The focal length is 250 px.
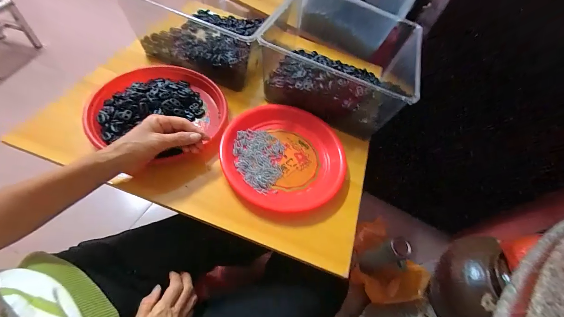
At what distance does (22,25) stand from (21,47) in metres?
0.110

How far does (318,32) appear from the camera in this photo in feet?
2.421

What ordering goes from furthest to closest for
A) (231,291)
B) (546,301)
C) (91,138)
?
(231,291) > (91,138) > (546,301)

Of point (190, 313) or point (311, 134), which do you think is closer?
point (190, 313)

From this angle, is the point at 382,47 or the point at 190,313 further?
the point at 382,47

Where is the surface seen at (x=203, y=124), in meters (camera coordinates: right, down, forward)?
(-0.152, -0.067, 0.479)

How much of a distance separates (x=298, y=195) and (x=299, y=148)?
103 millimetres

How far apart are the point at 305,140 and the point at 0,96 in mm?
1987

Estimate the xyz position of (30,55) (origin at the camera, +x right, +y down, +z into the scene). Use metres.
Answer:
(-1.242, -0.509, 1.214)

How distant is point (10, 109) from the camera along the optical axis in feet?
4.976

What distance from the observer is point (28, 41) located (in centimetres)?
118.7

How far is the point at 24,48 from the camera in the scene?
3.925 feet

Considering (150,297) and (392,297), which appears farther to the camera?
(392,297)

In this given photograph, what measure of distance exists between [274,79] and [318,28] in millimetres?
335

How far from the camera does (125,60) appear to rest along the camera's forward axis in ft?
1.811

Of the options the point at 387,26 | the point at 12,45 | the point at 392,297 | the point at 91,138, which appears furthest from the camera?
the point at 12,45

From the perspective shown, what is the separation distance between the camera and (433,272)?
0.796m

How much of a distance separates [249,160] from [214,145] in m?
0.069

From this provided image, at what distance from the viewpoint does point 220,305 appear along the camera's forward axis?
45.9 cm

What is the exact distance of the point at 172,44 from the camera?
0.582 meters

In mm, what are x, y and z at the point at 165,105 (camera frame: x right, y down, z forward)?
(-219, -100, 462)

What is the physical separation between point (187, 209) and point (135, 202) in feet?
0.543

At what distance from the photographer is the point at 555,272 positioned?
345 millimetres
